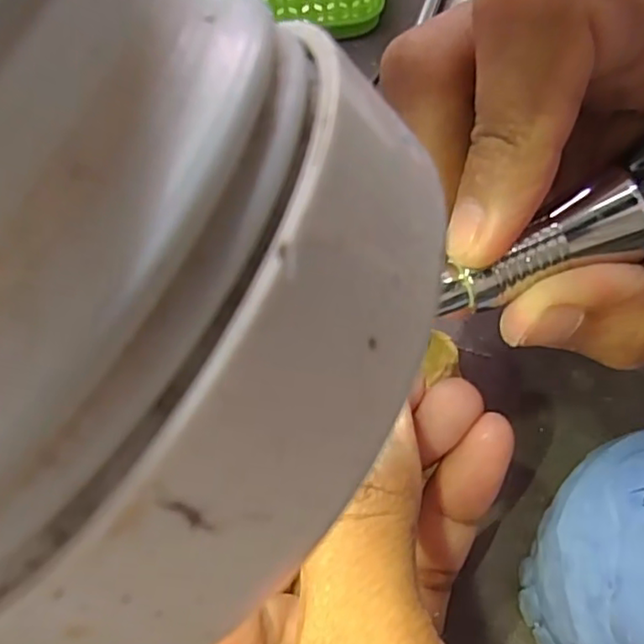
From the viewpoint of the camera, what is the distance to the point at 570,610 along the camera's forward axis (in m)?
0.13

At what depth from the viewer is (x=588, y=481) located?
0.14m

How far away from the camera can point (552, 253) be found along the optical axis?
0.12 meters

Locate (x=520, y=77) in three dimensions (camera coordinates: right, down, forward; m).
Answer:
(0.032, -0.039, 0.099)

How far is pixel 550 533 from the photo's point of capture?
137mm

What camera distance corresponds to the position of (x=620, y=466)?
139 millimetres

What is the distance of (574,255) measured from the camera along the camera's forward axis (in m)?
0.12

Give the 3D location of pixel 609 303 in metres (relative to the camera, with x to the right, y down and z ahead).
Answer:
(0.055, -0.003, 0.114)

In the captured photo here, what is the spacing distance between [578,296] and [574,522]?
55 millimetres

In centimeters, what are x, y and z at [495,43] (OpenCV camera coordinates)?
(2.8, -4.4, 10.0)

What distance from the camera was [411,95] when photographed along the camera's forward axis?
0.11 meters

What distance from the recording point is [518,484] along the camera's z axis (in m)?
0.17

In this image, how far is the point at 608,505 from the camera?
5.21 inches
